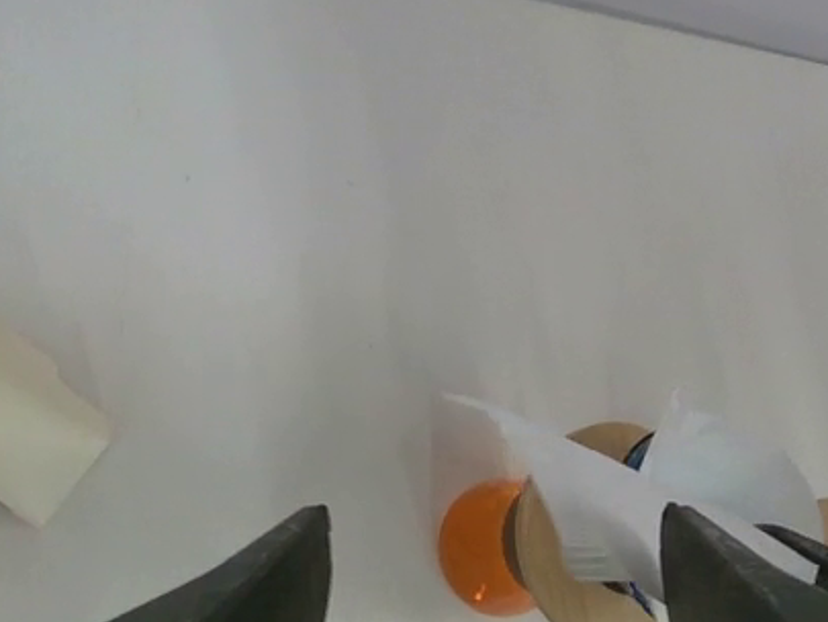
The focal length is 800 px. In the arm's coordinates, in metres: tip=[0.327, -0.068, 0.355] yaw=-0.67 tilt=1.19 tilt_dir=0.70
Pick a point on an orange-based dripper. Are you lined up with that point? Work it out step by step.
Orange-based dripper: pixel (471, 539)
Going straight down, the gripper lands at: (221, 591)
Offset right in the picture ≈ 0.140 m
Offset up in the picture ≈ 0.034 m
Picture right, in the arm's axes = (cos(yaw), sin(yaw)) = (cos(-0.67), sin(-0.67)) = (0.784, -0.621)
Picture up, in the arm's axes = (-sin(yaw), cos(yaw)) = (0.621, 0.784)
Move = offset right × picture right + offset up × picture up = 0.140 × (0.784, -0.621) + 0.034 × (0.621, 0.784) = (0.131, -0.060) m
Target = tip + move = (0.327, -0.068) + (0.131, -0.060) = (0.458, -0.128) m
Length of the move = √(0.131² + (-0.060)²) = 0.144 m
Lined up (within 0.02 m)? 0.144 ≥ 0.02, so no
